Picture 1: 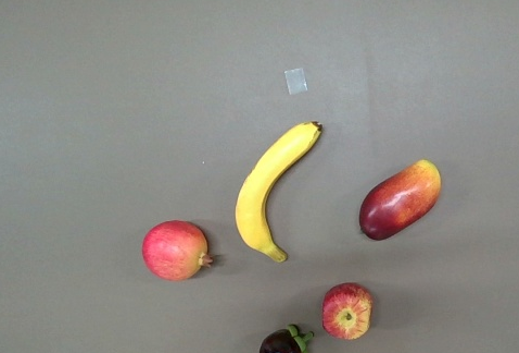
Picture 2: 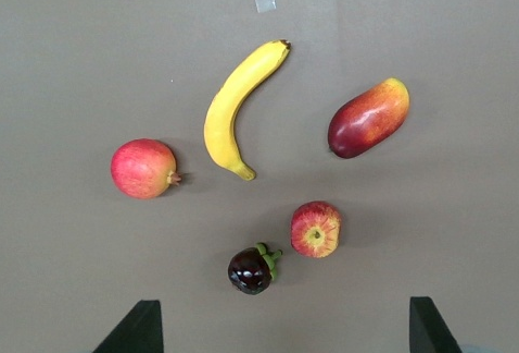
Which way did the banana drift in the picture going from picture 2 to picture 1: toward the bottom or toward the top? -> toward the bottom
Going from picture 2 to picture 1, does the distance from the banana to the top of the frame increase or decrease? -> increase
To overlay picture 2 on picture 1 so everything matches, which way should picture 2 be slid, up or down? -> down
